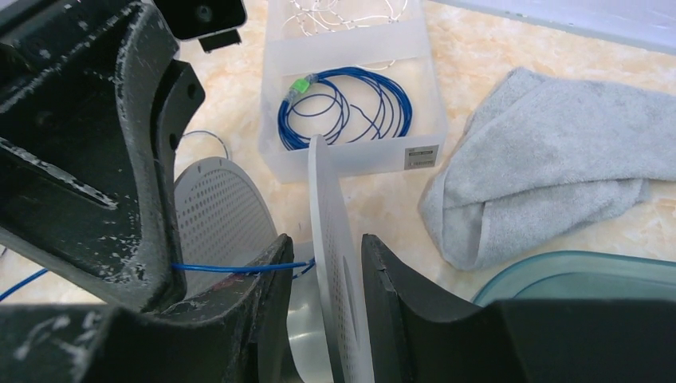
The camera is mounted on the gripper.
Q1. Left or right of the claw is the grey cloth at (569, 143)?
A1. right

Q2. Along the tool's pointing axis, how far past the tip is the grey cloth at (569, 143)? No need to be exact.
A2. 13cm

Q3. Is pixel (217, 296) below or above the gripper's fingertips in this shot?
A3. below

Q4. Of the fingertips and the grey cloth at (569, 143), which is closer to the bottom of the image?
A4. the fingertips

